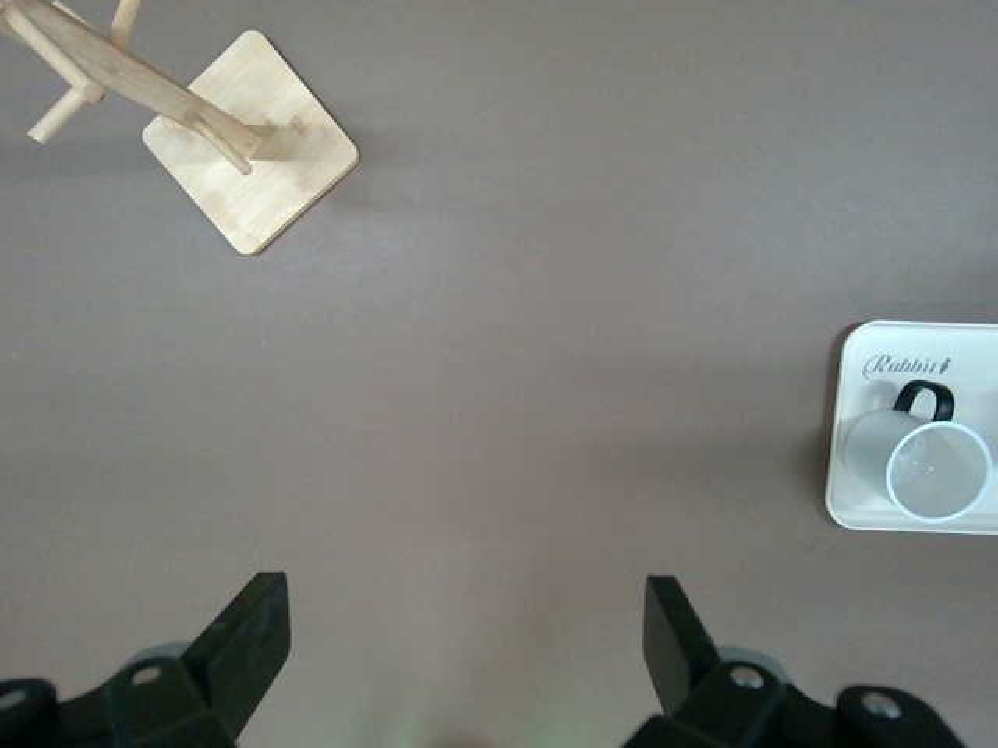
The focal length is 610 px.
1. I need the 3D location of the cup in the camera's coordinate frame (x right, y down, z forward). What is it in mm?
(436, 86, 622)
